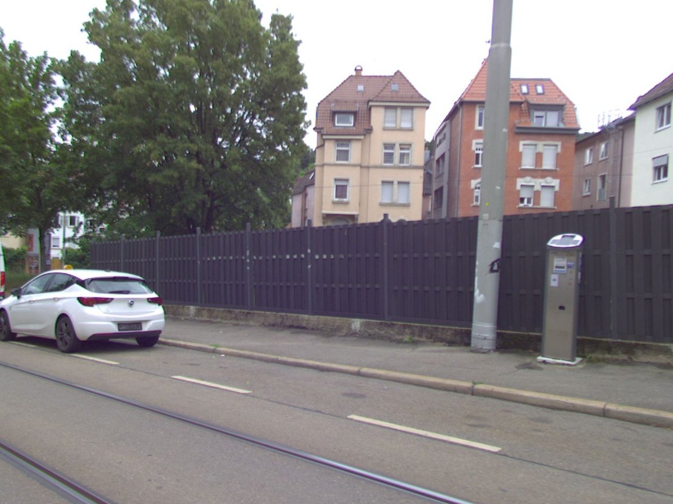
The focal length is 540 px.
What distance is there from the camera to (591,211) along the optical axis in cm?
785

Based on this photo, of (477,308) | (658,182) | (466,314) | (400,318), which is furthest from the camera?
(658,182)

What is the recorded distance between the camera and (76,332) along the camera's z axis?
863cm

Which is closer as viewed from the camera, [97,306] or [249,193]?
[97,306]

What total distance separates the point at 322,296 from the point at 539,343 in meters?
4.27

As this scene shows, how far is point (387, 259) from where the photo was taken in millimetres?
9891

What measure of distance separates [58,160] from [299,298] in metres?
18.3

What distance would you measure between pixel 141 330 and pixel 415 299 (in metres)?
4.89

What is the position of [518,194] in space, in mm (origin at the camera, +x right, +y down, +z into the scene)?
(14555, -4535, 44050)

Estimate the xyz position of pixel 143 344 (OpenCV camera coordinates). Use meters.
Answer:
(-3.70, 1.73, 10.03)

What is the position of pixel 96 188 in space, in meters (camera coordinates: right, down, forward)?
(-11.70, -3.00, 25.43)

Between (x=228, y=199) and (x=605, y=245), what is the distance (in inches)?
744

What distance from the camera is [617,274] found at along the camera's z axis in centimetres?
764

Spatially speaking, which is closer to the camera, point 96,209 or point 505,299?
point 505,299

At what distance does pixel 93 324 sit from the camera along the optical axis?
8.66 meters

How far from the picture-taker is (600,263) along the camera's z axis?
7.80m

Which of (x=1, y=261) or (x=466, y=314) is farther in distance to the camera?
(x=1, y=261)

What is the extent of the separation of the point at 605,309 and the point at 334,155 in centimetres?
3722

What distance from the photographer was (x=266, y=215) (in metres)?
23.6

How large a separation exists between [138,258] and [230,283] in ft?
13.3

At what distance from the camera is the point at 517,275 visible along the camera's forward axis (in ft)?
27.8

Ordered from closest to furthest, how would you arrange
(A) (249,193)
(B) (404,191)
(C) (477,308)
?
(C) (477,308)
(A) (249,193)
(B) (404,191)

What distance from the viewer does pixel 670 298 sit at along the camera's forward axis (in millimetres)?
7336
